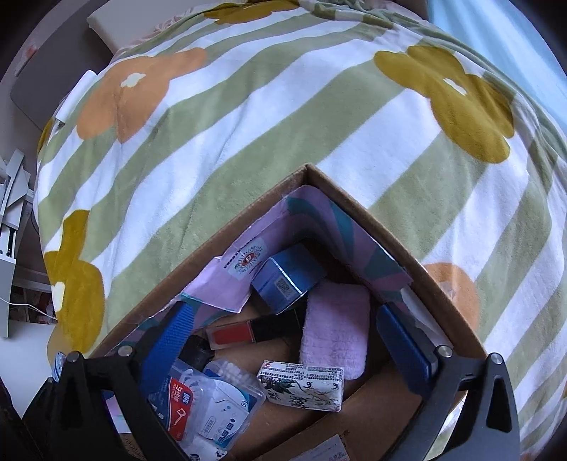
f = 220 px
How far does the camera sit from the spot at (x=418, y=323), in inches?
Approximately 4.0 in

The spot at (x=252, y=154) or the cardboard box seen at (x=367, y=223): which one is nearer the camera?
The cardboard box seen at (x=367, y=223)

How much further from the camera does the spot at (x=391, y=127) appear to be than the spot at (x=334, y=392), in inches?
Approximately 2.7 in

Is the spot at (x=348, y=104) out past 17 in from the camera?
Nope

Which is the more distant of the spot at (x=317, y=78) and the spot at (x=310, y=185)?
The spot at (x=317, y=78)

Tell me how far it is between the spot at (x=418, y=323) and the cardboard box seen at (x=367, y=223). Report lengths in inches.
Approximately 2.6 in

